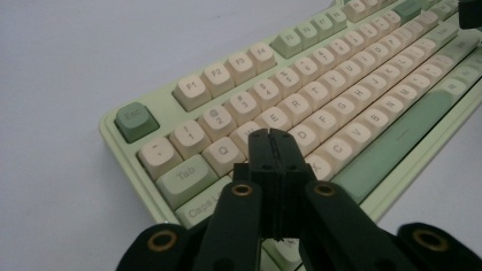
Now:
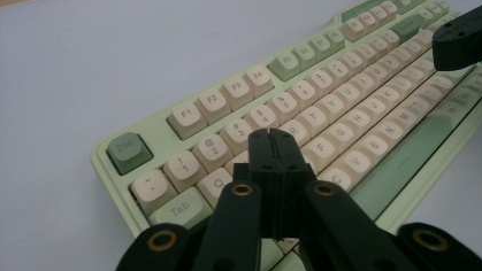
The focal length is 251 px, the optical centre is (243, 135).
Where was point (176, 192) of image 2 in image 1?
[182, 159]
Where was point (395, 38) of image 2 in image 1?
[396, 19]
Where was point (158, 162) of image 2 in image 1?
[164, 131]
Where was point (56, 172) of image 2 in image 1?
[65, 146]
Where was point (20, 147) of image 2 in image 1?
[29, 122]
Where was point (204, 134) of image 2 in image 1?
[209, 106]
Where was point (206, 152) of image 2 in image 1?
[211, 121]
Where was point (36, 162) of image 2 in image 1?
[45, 136]
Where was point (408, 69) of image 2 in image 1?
[410, 48]
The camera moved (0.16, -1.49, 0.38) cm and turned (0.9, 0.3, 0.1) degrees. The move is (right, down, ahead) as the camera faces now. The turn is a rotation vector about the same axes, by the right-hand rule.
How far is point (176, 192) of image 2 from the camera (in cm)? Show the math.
Match in image 1: (182, 159)
Lens distortion: small
Corrected for the turn = (182, 159) rotated by (-0.9, -0.3, -0.1) degrees = (181, 163)
Shift in y = 163 - 192 = -29 px
Pixels from centre = 163 - 135 = 28 px
Depth = (focal length * move down - pixels from centre * move ahead) / shift = (251 * (-1.49) - 28 * 0.38) / (-29) = (-373.99 - 10.64) / (-29) = -384.63 / (-29) = 13.3 cm
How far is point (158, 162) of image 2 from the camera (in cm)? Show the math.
Match in image 1: (164, 131)
Lens distortion: small
Corrected for the turn = (164, 131) rotated by (-0.9, -0.3, -0.1) degrees = (163, 135)
Shift in y = 135 - 162 = -27 px
Pixels from centre = 135 - 135 = 0 px
Depth = (focal length * move down - pixels from centre * move ahead) / shift = (251 * (-1.49) - 0 * 0.38) / (-27) = (-373.99 - 0) / (-27) = -373.99 / (-27) = 13.9 cm
